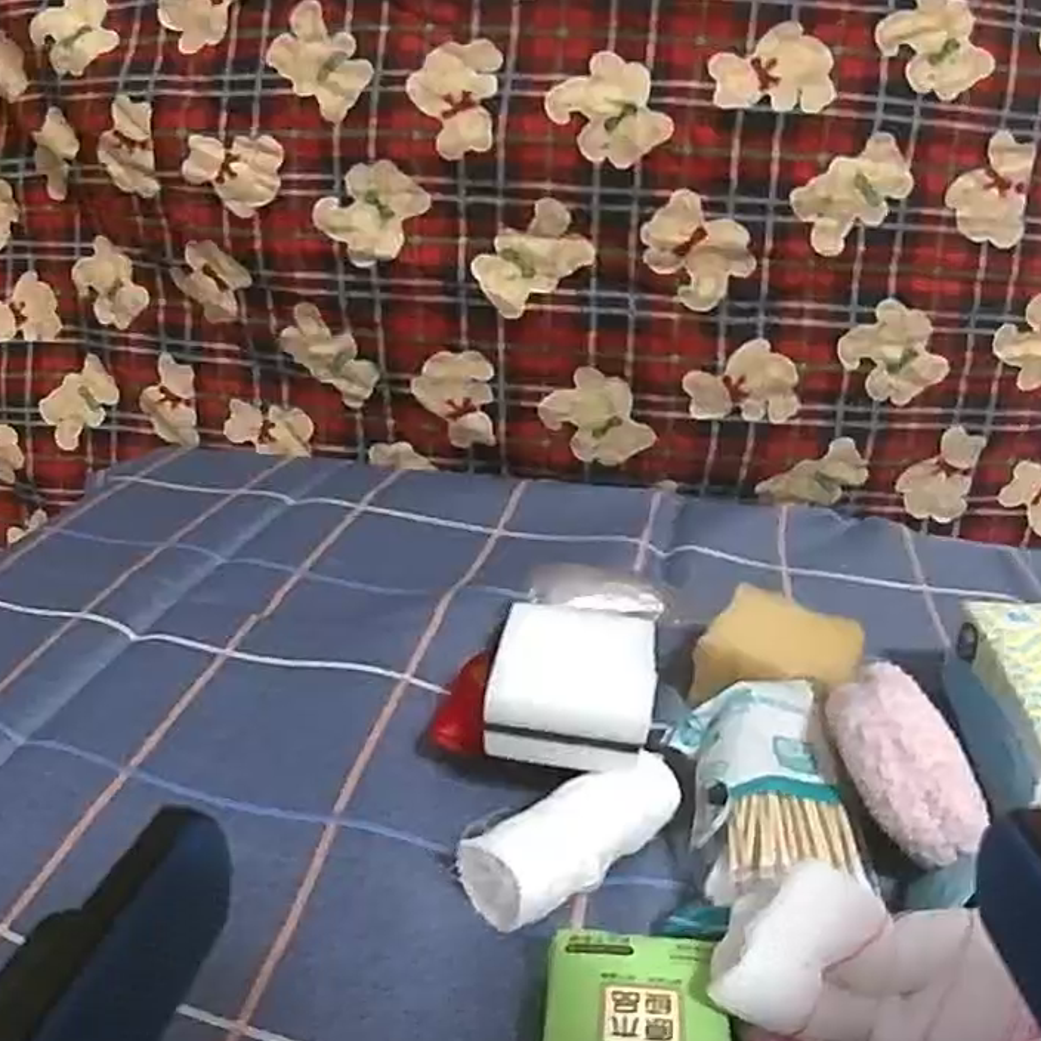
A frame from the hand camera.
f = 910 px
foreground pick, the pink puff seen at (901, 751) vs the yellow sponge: The pink puff
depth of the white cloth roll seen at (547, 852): 10 inches
